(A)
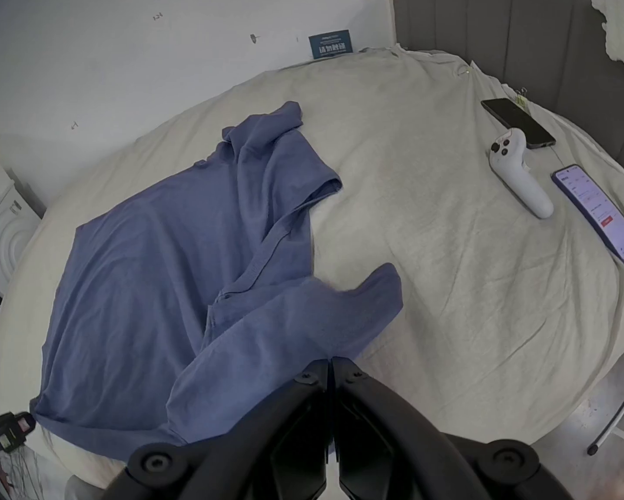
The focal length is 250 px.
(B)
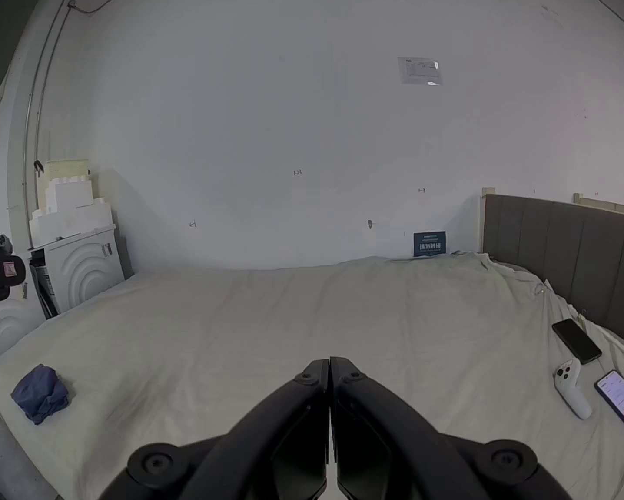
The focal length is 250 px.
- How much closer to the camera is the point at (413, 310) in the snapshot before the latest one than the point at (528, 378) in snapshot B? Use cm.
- 10.8 centimetres
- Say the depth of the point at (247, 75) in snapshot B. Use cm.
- 108.3 centimetres
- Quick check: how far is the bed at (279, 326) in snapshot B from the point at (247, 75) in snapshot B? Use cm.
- 124.3 centimetres
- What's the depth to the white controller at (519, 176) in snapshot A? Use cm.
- 21.6 centimetres
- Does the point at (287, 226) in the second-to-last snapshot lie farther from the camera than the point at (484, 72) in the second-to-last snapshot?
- No
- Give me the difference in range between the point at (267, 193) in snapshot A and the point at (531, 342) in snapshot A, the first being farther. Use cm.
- 15.1 centimetres
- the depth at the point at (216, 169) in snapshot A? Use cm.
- 38.4 centimetres
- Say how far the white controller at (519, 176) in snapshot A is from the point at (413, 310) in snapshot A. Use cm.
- 21.5 centimetres
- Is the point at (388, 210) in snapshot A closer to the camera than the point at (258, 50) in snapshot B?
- Yes
